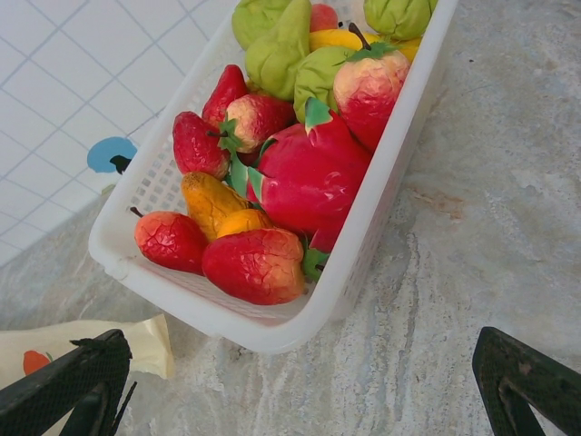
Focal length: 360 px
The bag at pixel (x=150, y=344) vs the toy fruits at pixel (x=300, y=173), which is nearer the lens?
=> The toy fruits.
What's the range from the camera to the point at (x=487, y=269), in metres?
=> 0.241 metres.
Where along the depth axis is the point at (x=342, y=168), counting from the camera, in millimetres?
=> 234 millimetres.
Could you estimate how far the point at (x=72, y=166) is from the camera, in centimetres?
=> 58.4 centimetres.
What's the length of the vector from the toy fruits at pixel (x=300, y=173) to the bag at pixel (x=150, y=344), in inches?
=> 7.8 inches.
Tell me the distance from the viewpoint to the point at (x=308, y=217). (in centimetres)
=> 24.2 centimetres.
